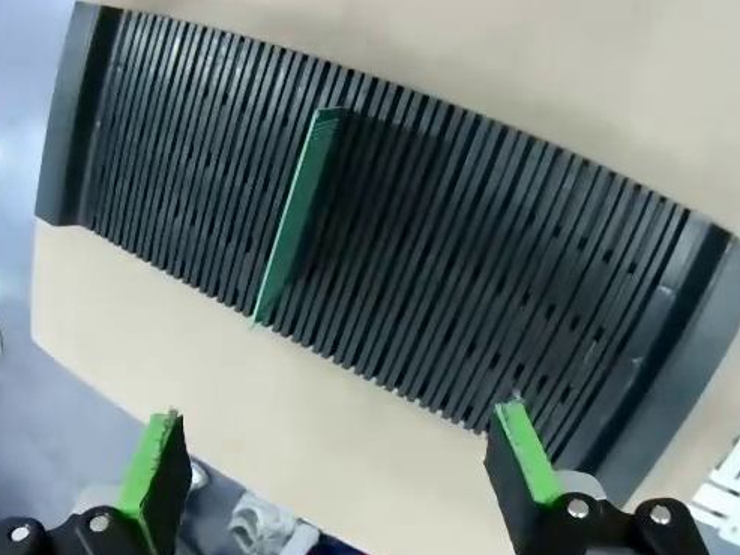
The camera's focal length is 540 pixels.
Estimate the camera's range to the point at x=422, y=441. 0.356 m
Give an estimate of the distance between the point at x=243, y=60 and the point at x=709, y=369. 0.338 m
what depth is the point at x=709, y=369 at 0.259 m
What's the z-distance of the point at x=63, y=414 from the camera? 2.013 m
